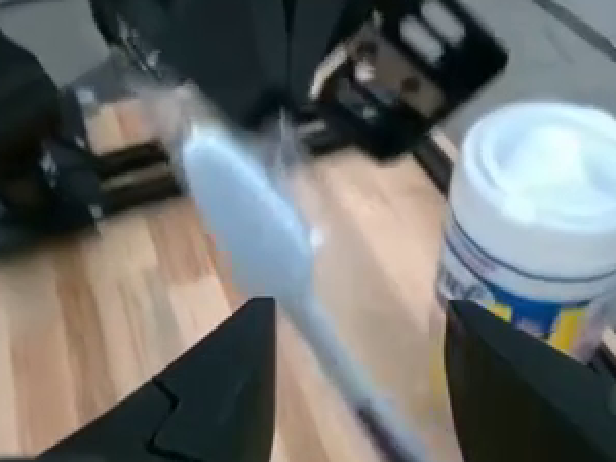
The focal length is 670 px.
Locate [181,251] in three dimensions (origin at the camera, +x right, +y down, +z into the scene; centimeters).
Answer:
(-11.3, 1.8, 59.6)

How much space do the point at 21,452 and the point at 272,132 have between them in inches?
17.00

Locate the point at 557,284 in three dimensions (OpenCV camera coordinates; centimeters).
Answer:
(12.6, 2.7, 33.9)

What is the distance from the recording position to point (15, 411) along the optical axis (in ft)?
1.615

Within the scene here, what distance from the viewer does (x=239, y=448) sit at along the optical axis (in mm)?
75

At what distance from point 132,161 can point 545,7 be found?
235.7 cm

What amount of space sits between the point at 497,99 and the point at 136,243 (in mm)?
1813

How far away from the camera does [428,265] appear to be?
0.576 m

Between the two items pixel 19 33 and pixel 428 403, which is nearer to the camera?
pixel 428 403

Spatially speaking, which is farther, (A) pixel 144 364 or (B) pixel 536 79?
(B) pixel 536 79

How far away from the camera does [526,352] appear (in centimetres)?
8.6

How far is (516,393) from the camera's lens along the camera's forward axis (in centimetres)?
7.9

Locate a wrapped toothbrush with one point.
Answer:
(255,231)

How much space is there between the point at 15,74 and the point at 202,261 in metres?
0.213

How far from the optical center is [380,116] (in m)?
0.225

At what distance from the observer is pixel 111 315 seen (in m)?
0.550

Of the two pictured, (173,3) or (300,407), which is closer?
(173,3)

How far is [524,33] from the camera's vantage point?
2.456 meters
